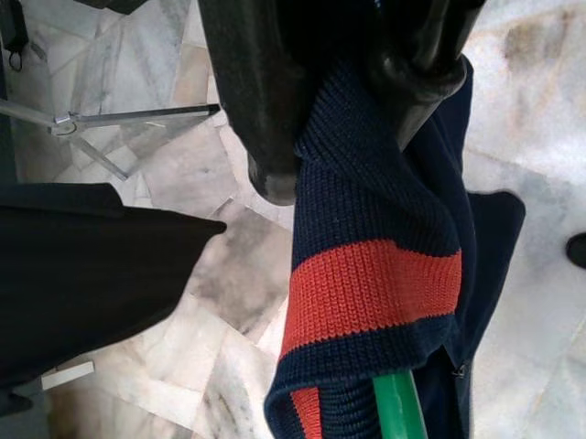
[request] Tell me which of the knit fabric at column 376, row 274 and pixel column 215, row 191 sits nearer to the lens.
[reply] knit fabric at column 376, row 274
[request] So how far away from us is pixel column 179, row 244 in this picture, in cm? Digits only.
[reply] 87.7
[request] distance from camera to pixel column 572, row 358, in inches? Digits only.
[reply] 24.8
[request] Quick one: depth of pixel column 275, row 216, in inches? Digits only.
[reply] 36.9
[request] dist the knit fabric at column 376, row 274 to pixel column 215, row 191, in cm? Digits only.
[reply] 99.7
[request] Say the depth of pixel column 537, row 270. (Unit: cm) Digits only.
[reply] 65.6
